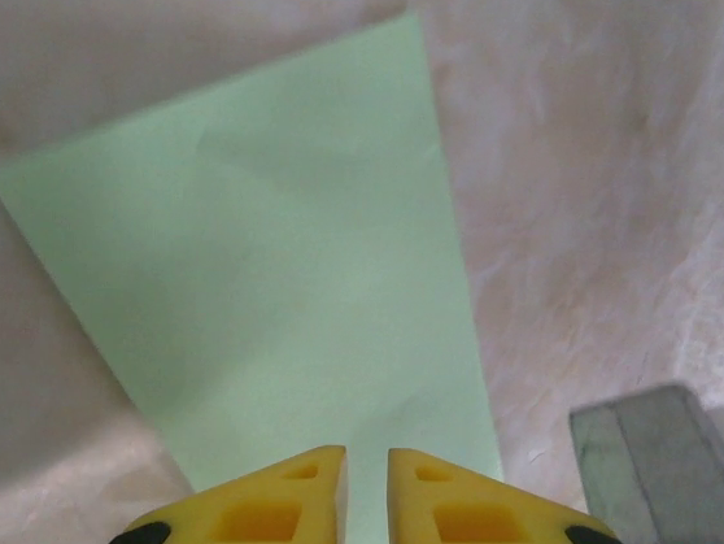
> which one closer to camera, the dark grey block near (644,475) or the sheet near (282,256)?
dark grey block
> point (101,355) further from lens than point (658,251)
Answer yes or no.
no
> Please report the distance between the lens and point (413,421). Answer in cm. No need to be exact. Digits only.
16
> When you look at this photo, can you tell me which of the two, point (715,508) or point (507,209), is positioned farther away from the camera that took it?
point (507,209)
